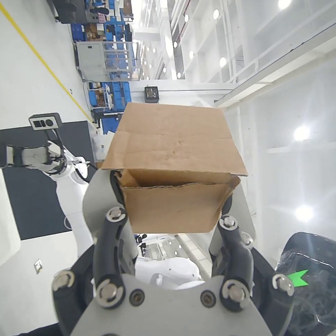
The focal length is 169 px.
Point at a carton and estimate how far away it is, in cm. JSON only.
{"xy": [171, 175], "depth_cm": 9.9}
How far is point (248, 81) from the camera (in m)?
5.612
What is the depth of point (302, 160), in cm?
501.7
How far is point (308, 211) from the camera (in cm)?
504.5
